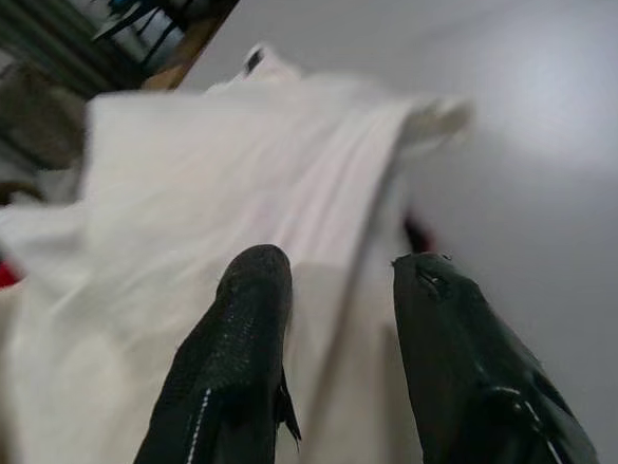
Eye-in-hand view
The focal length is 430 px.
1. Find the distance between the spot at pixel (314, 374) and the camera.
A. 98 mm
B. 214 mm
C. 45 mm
A. 98 mm
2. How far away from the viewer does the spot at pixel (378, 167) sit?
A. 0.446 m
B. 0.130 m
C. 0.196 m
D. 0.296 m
B. 0.130 m
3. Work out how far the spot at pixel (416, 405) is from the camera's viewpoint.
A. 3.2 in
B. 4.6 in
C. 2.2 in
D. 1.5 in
A. 3.2 in
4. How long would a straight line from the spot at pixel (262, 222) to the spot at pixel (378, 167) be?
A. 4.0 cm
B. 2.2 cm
A. 4.0 cm
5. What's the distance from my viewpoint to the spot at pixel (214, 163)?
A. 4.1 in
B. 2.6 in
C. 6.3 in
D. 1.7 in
C. 6.3 in
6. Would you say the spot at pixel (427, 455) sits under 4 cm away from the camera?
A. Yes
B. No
B. No
